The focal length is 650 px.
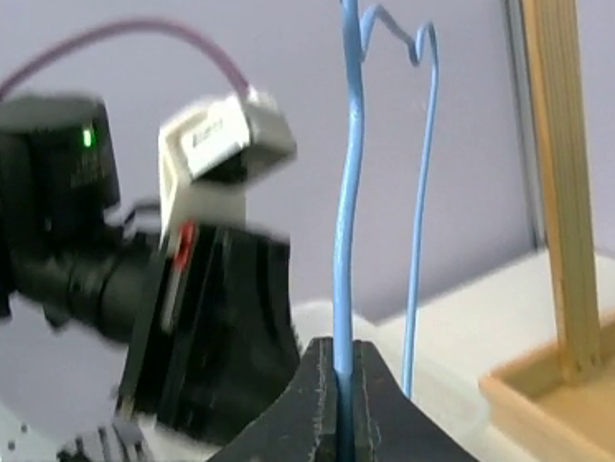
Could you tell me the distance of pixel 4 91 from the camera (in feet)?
2.372

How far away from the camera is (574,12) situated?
0.567m

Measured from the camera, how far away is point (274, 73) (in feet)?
2.749

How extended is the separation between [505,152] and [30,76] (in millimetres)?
672

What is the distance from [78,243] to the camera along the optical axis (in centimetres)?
33.7

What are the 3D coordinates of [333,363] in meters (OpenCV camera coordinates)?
(0.005, 0.026, 0.124)

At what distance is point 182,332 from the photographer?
0.967 feet

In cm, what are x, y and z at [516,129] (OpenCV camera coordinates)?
(32.9, -15.9, 100.4)

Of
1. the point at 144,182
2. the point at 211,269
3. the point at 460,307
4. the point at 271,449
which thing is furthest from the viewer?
the point at 460,307

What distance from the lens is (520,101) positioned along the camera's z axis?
38.90 inches

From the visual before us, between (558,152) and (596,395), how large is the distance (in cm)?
26.9

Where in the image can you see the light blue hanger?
(347, 167)

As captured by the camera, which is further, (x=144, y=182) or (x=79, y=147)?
(x=144, y=182)

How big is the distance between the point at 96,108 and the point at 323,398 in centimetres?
26.4

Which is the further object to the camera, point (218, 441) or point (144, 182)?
point (144, 182)

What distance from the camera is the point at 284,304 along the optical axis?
32.1 centimetres

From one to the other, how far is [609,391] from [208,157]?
0.561 meters

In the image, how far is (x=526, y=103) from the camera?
3.227ft
